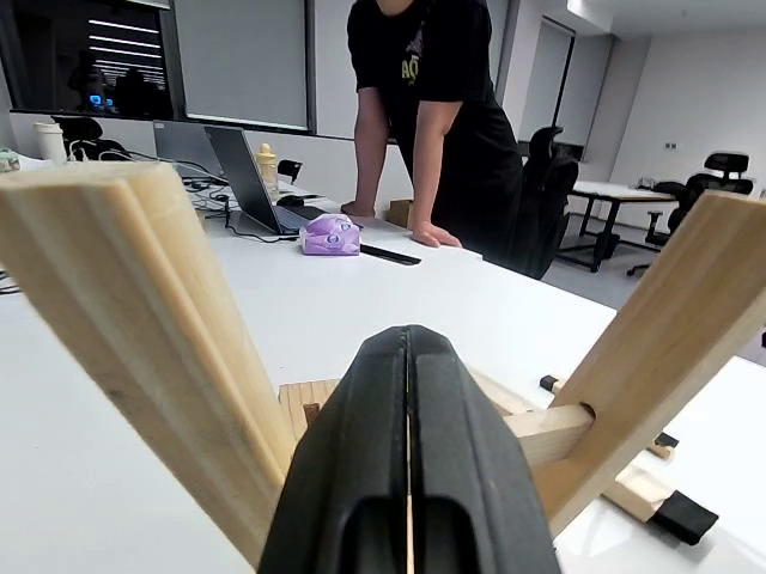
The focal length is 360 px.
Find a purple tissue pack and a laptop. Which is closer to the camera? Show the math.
Purple tissue pack: pixel (330, 233), depth ≈ 75.7 cm
Laptop: pixel (248, 191), depth ≈ 92.1 cm
Depths: 75.7 < 92.1
Closer to the camera: purple tissue pack
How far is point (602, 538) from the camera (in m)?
0.249
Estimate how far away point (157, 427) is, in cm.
8.5
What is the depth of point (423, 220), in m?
0.955
